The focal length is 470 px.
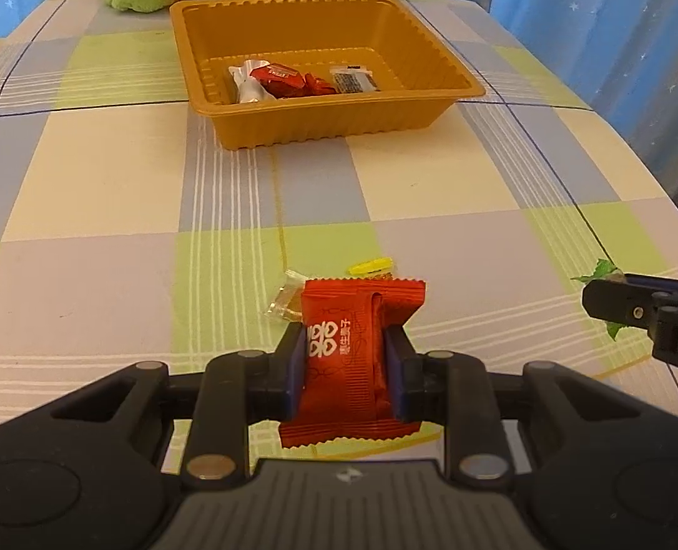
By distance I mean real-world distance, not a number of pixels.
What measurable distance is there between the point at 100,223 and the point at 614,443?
1.134 ft

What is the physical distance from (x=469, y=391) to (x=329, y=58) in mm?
501

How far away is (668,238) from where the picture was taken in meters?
0.41

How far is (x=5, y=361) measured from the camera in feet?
0.78

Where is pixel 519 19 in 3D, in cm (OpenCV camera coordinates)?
(40.6, -56.4, 87.4)

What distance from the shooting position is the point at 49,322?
263 mm

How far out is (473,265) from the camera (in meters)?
0.35

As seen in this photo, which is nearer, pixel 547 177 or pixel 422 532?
pixel 422 532

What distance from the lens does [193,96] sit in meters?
0.33

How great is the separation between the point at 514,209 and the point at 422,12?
1.533 ft

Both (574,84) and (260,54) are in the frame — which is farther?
(574,84)

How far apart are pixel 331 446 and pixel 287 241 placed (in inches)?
6.09

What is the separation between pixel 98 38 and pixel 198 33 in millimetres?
166

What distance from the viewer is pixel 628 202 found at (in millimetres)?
439

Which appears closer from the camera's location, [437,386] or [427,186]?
[437,386]

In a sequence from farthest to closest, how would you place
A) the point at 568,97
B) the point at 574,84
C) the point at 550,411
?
the point at 574,84
the point at 568,97
the point at 550,411

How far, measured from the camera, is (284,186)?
37.3 cm

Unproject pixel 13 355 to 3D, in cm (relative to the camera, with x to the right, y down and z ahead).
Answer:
(-20.7, 5.8, 24.2)

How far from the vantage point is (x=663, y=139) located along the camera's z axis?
3.276 ft

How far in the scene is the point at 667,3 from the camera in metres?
0.73

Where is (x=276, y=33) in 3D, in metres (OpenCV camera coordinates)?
(-0.073, -0.272, 0.476)

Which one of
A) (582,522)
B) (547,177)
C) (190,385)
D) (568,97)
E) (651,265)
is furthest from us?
(568,97)

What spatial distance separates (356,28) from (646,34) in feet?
2.68
